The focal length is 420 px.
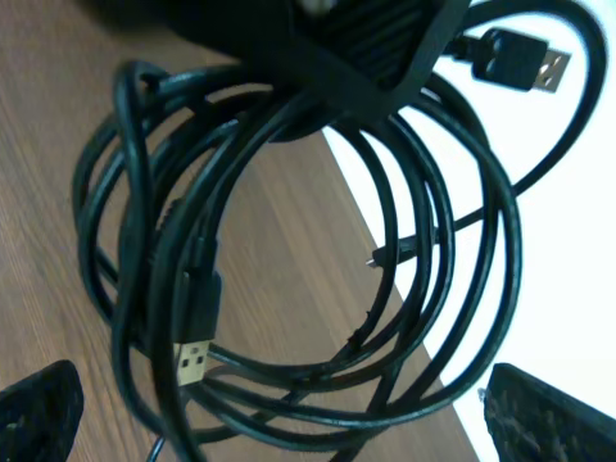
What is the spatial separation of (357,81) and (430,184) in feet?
0.187

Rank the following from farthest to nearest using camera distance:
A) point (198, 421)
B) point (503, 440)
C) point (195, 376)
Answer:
1. point (198, 421)
2. point (195, 376)
3. point (503, 440)

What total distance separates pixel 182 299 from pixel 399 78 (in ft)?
0.239

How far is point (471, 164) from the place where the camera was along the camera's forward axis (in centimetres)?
49.2

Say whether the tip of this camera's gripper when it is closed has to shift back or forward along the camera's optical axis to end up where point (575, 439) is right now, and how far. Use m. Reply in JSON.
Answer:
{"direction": "back", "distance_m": 0.026}

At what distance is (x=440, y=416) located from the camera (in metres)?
0.583

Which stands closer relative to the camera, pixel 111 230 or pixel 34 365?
pixel 34 365

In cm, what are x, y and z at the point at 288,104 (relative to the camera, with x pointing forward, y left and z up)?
(9.5, 0.5, 2.9)

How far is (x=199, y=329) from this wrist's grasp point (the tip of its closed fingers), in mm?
27

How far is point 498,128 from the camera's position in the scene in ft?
1.500

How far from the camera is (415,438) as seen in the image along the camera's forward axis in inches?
21.47

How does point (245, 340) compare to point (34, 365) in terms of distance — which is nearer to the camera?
point (34, 365)

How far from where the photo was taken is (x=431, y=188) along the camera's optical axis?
139 millimetres

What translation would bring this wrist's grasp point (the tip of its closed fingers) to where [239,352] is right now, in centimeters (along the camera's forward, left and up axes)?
(35.7, 7.0, -9.8)

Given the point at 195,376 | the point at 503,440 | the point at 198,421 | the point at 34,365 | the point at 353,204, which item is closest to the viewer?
the point at 503,440

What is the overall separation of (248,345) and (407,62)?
0.411 m

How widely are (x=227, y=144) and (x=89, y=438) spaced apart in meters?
0.366

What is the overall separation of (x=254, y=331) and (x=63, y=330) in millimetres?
194

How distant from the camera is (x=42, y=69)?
0.433 metres

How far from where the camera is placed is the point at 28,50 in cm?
43.1

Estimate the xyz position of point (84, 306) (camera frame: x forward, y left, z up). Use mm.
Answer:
(380, 211, -71)

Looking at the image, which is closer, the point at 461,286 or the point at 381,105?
the point at 381,105

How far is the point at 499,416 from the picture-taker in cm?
9.1

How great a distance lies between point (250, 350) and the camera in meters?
0.460

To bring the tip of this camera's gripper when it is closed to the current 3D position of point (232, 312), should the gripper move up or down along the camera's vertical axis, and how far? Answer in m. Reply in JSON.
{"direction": "down", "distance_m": 0.057}

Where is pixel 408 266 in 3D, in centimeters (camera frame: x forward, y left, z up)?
(60.6, -14.3, -5.0)

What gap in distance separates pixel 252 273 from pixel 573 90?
0.374 meters
